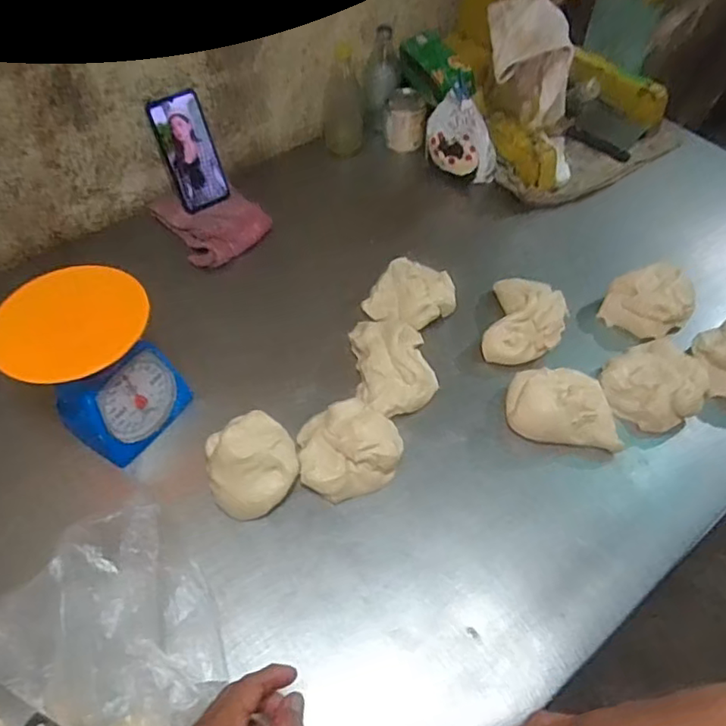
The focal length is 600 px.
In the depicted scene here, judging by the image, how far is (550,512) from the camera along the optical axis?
0.69m

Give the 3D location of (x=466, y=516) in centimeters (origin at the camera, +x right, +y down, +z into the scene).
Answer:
(11.7, 17.3, 67.8)

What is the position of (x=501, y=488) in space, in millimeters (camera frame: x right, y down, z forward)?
(162, 147, 706)

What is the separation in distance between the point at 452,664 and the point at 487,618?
0.06 meters

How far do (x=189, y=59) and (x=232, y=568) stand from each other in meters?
0.72

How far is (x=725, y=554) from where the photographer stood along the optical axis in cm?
147.9

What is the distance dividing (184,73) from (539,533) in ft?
2.64

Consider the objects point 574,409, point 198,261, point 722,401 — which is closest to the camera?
point 574,409

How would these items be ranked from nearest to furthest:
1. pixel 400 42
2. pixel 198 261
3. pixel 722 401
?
pixel 722 401
pixel 198 261
pixel 400 42

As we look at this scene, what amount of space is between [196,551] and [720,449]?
63.2 centimetres

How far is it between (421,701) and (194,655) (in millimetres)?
223

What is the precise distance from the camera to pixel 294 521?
67.3 cm

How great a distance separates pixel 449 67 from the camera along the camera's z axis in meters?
1.02

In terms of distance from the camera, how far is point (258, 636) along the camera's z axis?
1.978 feet

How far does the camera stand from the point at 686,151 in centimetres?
111.6

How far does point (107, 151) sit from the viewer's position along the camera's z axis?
891mm

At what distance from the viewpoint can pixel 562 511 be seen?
694 mm

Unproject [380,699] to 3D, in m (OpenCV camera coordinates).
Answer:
(0.016, 0.322, 0.576)

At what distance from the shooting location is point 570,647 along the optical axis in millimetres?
599

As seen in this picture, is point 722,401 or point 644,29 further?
point 644,29

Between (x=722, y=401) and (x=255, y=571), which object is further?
(x=722, y=401)

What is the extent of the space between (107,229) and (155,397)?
39.2cm

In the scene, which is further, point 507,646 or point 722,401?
point 722,401
